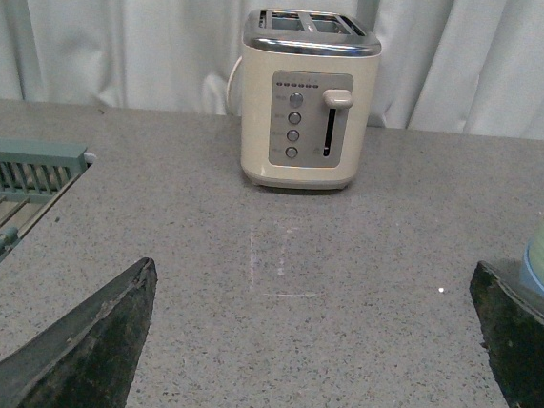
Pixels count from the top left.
Q1. What's the depth of point column 393, row 164 in this frame? (in centimetres)
A1. 58.7 cm

Q2. Farther one, point column 243, row 208 or point column 402, row 85?
A2. point column 402, row 85

Q3. How far is point column 151, row 129 from me, looking through this camera? (in centimetres)
A3. 64.7 cm

Q4. Please estimate how far point column 395, row 252 lies from point column 402, row 85. (in centimetres)
A4. 37.9 cm

Q5. How much distance lies between point column 151, row 129 and point column 103, row 402, point to point? (in centimetres)
A5. 61.9 cm

Q6. depth from camera for point column 340, row 0
(in centimetres)
A6. 57.8 cm

